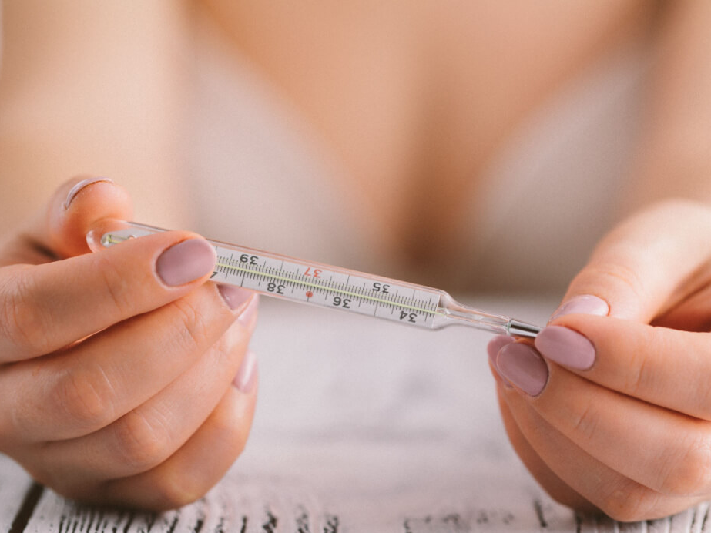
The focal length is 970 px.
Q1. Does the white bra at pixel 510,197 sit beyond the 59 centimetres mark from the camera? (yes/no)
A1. No.

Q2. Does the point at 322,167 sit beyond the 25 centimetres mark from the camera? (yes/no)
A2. Yes.

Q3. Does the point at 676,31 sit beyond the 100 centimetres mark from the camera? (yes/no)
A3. No.

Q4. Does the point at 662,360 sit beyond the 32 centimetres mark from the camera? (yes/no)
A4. No.

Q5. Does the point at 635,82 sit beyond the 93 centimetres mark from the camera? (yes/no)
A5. No.

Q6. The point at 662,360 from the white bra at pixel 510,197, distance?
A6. That's roughly 9.3 inches.

